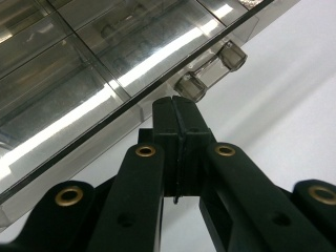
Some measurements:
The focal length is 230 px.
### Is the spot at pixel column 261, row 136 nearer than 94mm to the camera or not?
nope

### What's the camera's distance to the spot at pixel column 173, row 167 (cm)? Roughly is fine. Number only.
9

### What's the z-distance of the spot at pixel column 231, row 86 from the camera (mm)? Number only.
196

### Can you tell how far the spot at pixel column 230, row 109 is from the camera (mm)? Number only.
189

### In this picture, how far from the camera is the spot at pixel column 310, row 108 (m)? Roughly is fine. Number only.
0.19

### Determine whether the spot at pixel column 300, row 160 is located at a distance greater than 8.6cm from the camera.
yep

